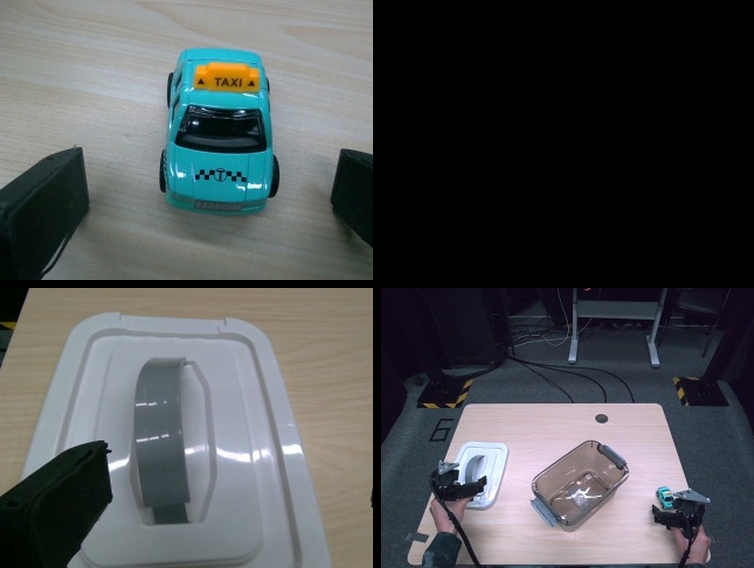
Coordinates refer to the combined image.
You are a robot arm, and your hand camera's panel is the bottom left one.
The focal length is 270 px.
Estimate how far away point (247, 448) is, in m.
0.189
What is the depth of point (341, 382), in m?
0.237
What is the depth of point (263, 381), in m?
0.213
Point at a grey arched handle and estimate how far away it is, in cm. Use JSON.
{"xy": [159, 442], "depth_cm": 13.6}
